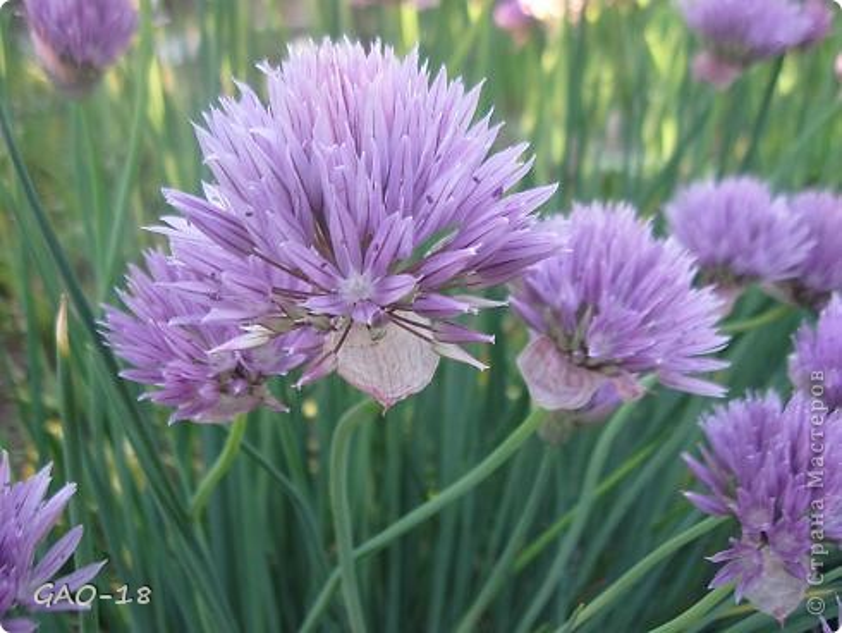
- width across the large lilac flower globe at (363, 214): 3.5 centimeters
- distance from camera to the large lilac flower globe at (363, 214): 14.9 centimeters
